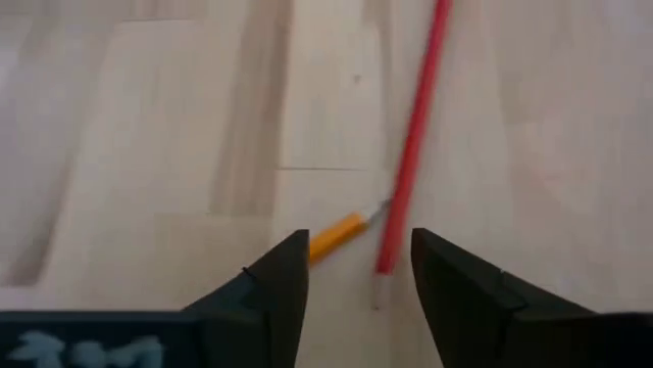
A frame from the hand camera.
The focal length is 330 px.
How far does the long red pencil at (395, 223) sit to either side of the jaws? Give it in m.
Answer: Right 0.016 m.
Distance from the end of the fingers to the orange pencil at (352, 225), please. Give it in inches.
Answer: 0.8 in.
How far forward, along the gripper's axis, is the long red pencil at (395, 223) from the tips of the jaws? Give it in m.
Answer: 0.020 m.
